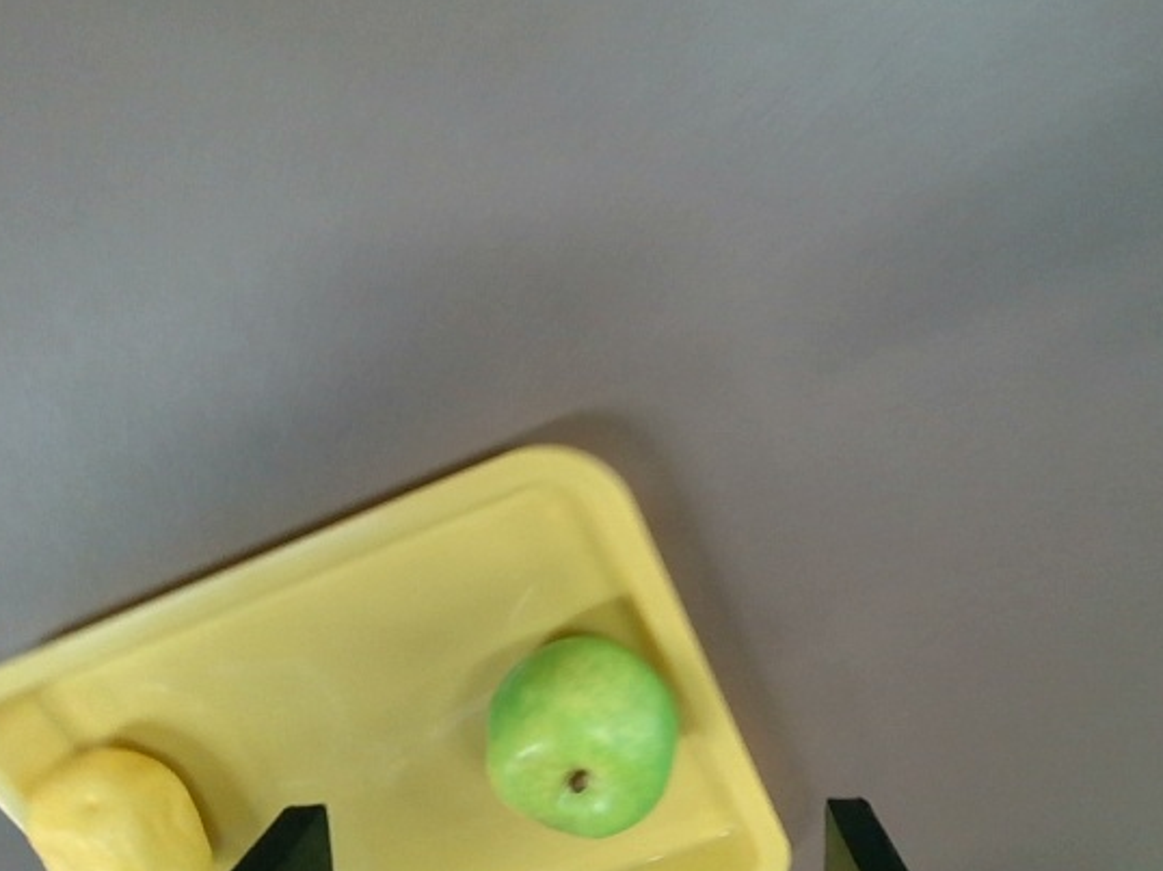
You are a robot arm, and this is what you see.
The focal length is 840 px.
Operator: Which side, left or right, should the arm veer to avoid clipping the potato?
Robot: Right
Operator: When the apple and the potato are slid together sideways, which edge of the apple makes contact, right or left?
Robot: Left
